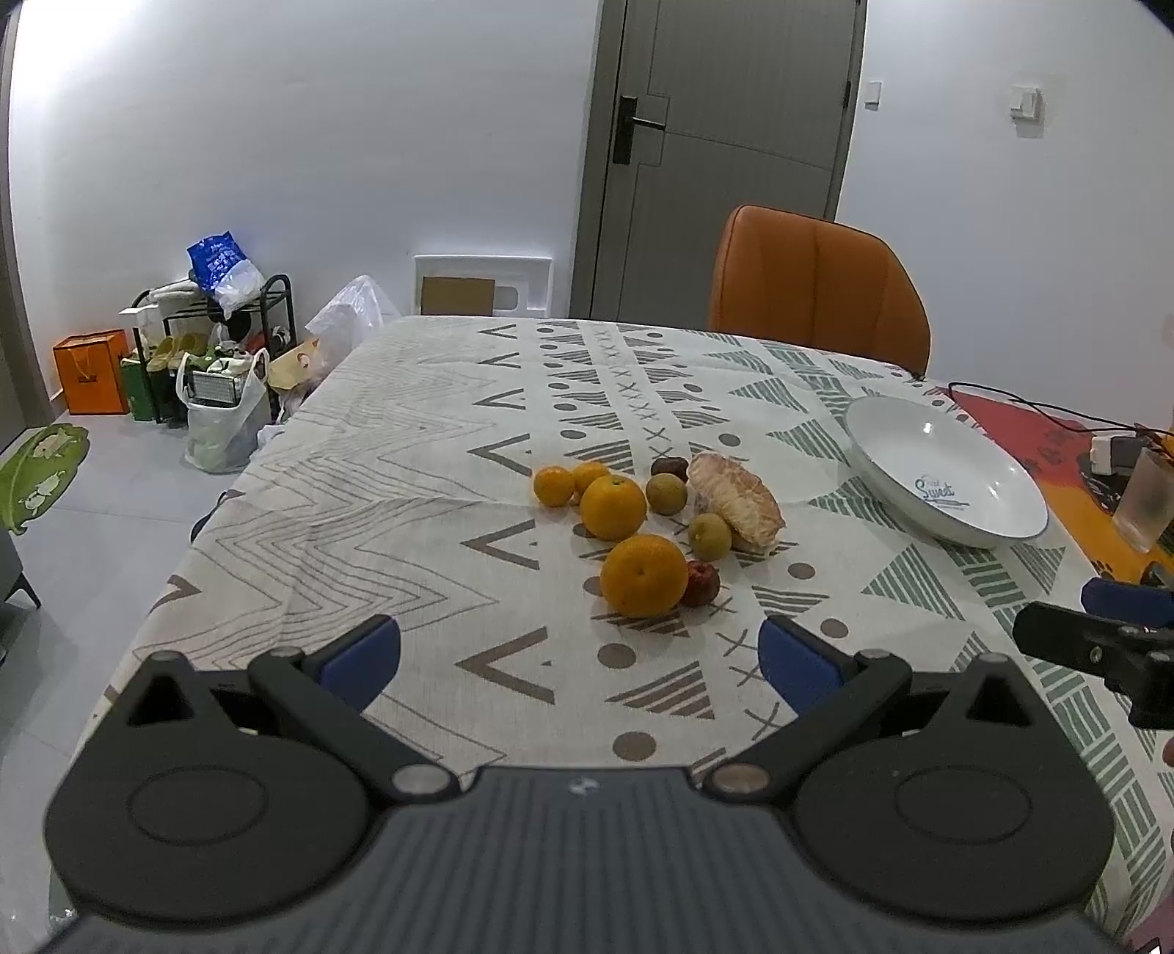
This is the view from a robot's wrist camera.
**Question:** Estimate the orange fruit at (646, 571)'s real width, not how big it looks in the image.
**Answer:** The real width of the orange fruit at (646, 571) is roughly 43 millimetres.

**Question:** Tell me how far it is between the orange fruit at (646, 571) and the green fruit at (711, 538).
**Answer:** Measured point to point, the orange fruit at (646, 571) and the green fruit at (711, 538) are 64 millimetres apart.

**Question:** How far do you reckon the rack at (275, 293) is from the brown fruit at (703, 584)?
**Answer:** The brown fruit at (703, 584) lies at a distance from the rack at (275, 293) of about 1857 millimetres.

**Question:** At what distance from the camera does the brown fruit at (703, 584) appear?
**Answer:** Along the camera's viewing axis, the brown fruit at (703, 584) is 276 millimetres out.

